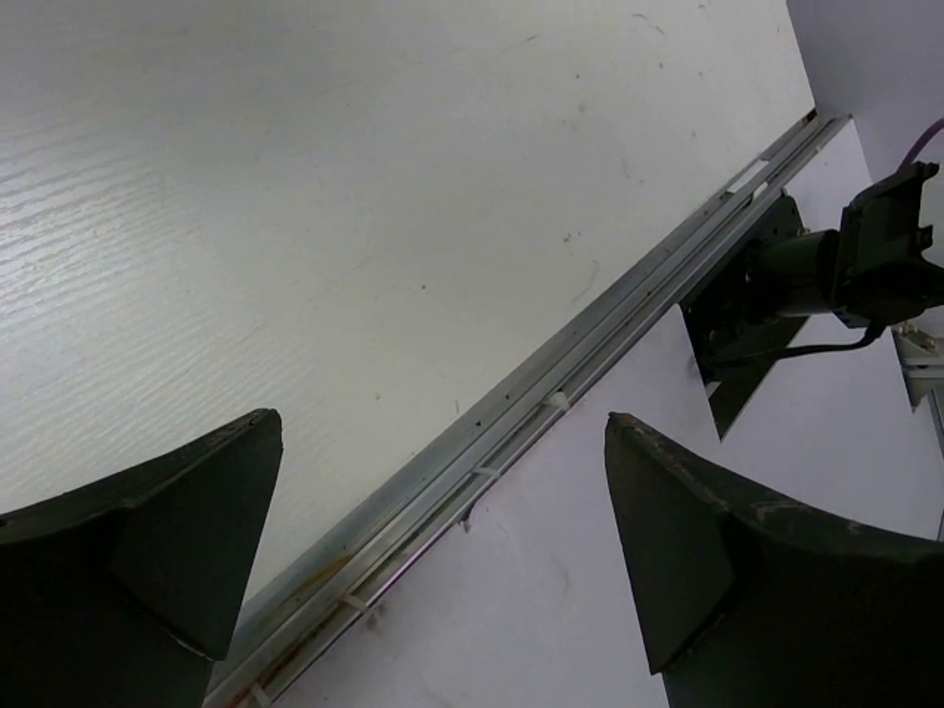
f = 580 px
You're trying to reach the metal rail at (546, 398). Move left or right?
I'm going with right.

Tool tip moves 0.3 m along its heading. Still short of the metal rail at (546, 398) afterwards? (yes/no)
No

